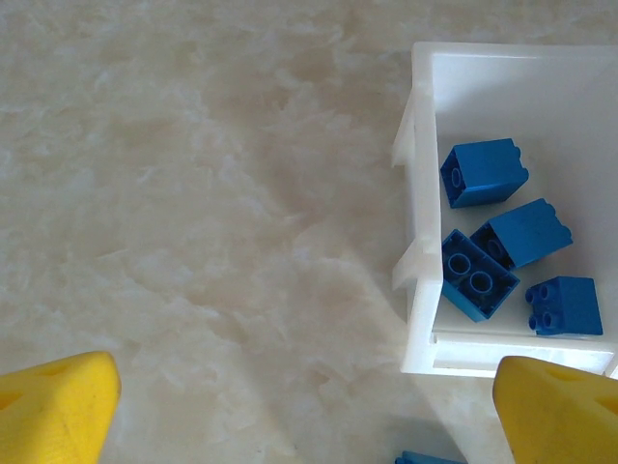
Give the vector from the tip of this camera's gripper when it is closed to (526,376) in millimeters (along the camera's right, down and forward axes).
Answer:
(48, -3, -12)

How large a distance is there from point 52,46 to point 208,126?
173mm

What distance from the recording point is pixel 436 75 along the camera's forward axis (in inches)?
8.87

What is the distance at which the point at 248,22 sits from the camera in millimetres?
332

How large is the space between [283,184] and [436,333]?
0.483 ft

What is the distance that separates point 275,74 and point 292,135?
0.061m

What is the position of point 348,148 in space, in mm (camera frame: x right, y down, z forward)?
(34, -65, 286)

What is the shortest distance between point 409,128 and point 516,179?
73mm

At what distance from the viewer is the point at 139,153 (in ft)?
0.962

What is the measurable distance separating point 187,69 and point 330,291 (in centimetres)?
22.2

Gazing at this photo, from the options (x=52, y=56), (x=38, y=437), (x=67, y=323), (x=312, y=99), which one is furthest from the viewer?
(x=52, y=56)

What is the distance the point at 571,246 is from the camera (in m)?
0.241

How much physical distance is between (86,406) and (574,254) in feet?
0.880

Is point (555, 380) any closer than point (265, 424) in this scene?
Yes

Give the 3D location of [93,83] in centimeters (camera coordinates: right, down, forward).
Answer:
(-17.7, -12.8, 31.8)

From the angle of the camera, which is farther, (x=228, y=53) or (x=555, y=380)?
(x=228, y=53)

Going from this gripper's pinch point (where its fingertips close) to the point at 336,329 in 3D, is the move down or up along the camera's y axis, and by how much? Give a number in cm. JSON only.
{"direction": "down", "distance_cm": 2.6}

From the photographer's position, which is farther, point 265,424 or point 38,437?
point 265,424

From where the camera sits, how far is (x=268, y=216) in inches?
10.66

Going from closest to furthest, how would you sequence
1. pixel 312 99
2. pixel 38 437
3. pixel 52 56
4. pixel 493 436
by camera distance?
pixel 38 437
pixel 493 436
pixel 312 99
pixel 52 56

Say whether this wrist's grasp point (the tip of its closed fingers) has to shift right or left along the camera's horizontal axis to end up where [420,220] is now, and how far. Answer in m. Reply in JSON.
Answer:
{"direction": "right", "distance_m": 0.056}

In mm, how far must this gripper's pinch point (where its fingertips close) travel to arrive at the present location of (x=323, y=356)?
150

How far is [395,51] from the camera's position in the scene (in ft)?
1.033

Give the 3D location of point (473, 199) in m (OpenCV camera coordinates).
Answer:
(0.113, -0.024, 0.251)

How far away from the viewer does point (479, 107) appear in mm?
250

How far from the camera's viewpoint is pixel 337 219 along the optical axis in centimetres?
26.8

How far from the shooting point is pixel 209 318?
0.816 feet
